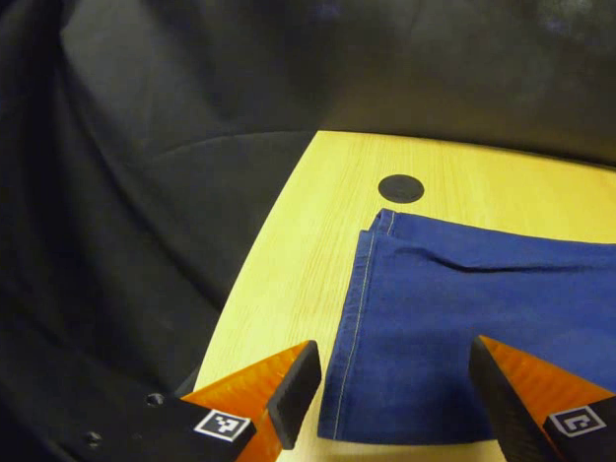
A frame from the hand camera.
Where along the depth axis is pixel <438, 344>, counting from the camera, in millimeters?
216 mm
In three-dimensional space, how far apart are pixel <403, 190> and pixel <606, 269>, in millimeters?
267 mm
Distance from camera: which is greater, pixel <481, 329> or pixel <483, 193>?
pixel <483, 193>
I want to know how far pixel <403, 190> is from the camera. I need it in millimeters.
360 mm
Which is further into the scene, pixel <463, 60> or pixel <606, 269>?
pixel <463, 60>
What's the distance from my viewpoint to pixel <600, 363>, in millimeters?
156 mm
